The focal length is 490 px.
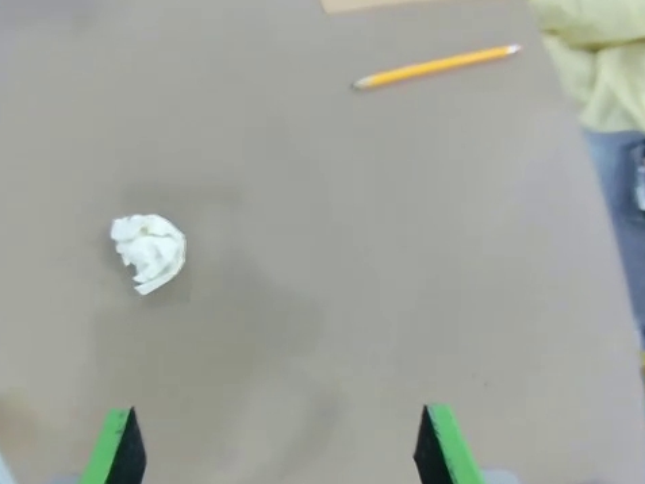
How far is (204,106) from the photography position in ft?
1.140

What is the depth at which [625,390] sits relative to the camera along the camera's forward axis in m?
0.455

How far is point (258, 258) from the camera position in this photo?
13.87 inches

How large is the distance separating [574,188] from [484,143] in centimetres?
11.3

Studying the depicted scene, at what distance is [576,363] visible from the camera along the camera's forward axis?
0.432m

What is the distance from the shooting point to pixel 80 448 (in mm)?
308

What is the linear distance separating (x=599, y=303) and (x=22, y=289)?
518 mm

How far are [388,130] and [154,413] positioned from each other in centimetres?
28.2

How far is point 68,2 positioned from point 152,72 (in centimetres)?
9.9

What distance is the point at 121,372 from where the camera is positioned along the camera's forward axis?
0.320 m

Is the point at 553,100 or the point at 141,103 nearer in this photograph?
the point at 141,103

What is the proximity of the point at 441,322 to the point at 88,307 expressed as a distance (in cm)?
27.3

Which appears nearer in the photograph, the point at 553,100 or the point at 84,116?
the point at 84,116

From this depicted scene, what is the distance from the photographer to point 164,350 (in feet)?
1.083

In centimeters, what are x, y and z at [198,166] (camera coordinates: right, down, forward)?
(-8.9, -5.5, 34.4)

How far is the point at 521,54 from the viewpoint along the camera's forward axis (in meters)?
0.432

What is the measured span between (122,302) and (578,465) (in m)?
0.469

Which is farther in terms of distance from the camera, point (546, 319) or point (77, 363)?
point (546, 319)

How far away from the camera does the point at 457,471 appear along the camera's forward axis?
102 mm

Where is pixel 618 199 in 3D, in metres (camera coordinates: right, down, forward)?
(1.134, -0.181, 1.643)

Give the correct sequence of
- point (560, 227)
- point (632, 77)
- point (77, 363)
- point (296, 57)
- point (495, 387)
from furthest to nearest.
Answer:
point (632, 77), point (560, 227), point (495, 387), point (296, 57), point (77, 363)

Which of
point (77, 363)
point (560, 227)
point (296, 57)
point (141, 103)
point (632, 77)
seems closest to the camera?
point (77, 363)

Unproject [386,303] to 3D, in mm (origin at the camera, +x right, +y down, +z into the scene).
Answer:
(50, 47, 378)
